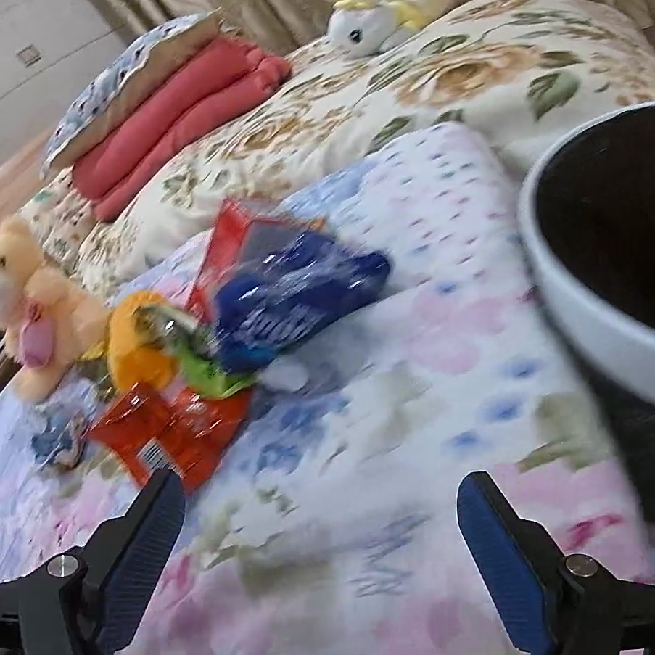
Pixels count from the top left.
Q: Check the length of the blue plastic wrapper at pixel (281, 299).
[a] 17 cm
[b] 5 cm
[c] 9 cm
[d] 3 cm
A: c
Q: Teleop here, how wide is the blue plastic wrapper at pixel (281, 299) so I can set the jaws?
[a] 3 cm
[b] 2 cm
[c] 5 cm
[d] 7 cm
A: c
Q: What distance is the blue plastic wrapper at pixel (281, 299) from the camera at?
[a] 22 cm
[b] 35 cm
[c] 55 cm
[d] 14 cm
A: a
